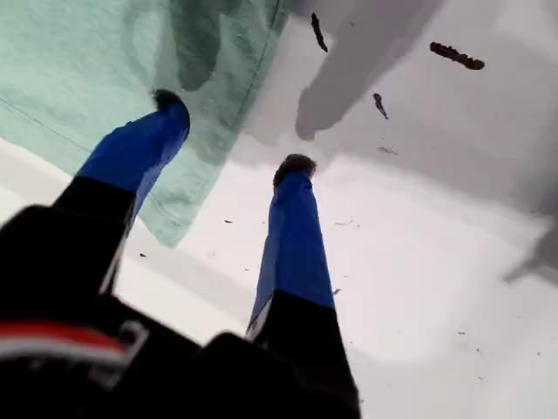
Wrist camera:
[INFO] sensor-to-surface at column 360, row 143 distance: 6.3 inches
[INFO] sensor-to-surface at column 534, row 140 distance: 5.3 inches
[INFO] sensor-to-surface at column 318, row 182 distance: 7.0 inches
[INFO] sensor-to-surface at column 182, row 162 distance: 7.9 inches
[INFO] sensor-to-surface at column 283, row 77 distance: 6.1 inches
